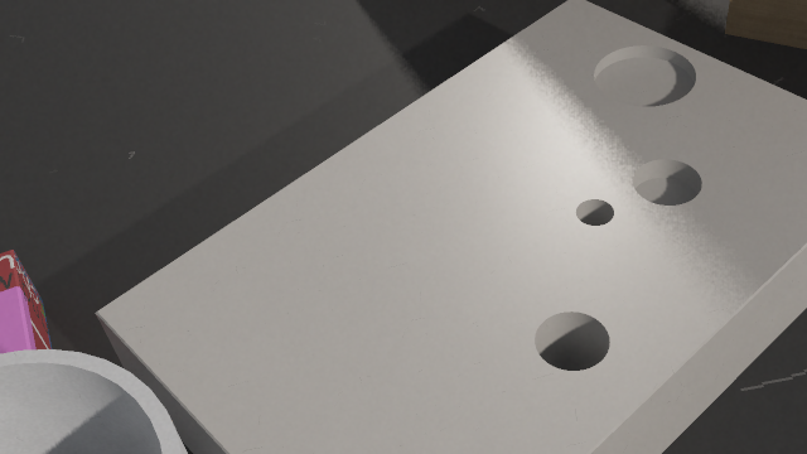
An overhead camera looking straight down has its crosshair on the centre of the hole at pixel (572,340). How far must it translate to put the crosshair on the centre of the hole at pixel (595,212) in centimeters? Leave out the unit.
4.4
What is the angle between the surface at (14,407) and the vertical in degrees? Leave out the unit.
0
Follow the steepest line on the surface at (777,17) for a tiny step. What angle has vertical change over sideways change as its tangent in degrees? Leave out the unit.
90
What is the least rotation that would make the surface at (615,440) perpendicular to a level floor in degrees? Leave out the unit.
0
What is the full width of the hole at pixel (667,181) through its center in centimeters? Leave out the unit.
1.9
